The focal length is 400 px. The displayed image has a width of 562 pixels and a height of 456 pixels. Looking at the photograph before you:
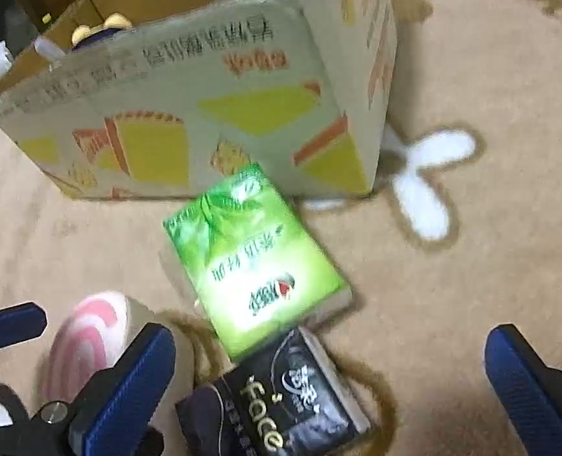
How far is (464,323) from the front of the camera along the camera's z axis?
0.142 meters

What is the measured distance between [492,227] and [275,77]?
0.110 m

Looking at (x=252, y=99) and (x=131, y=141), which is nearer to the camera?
(x=252, y=99)

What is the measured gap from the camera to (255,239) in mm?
160

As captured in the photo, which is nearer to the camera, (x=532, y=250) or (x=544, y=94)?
(x=532, y=250)

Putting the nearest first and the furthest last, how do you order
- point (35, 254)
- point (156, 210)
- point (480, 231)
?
point (480, 231) < point (156, 210) < point (35, 254)

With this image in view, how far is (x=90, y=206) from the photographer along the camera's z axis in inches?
10.81

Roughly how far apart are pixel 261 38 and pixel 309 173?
0.241 ft

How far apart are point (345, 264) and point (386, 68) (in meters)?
0.115

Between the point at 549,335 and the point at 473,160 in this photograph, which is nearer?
the point at 549,335

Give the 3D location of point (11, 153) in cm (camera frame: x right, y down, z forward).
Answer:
(-33.8, -8.7, 40.9)

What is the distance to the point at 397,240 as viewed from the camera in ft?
0.570

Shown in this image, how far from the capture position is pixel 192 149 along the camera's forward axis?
0.191 m

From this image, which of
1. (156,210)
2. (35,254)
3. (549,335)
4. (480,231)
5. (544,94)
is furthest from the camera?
(35,254)

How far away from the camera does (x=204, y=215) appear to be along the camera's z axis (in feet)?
0.563

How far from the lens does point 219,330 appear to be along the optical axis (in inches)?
5.86

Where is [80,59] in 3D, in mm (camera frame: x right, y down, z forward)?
(-91, -72, 150)

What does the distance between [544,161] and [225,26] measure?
153 mm

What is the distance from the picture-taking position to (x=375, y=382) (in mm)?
144

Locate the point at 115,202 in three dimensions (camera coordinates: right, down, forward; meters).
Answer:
(-0.117, -0.017, 0.265)

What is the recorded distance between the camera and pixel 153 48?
5.44 inches

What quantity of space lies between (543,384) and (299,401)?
81 mm

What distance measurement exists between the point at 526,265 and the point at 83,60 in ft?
0.685
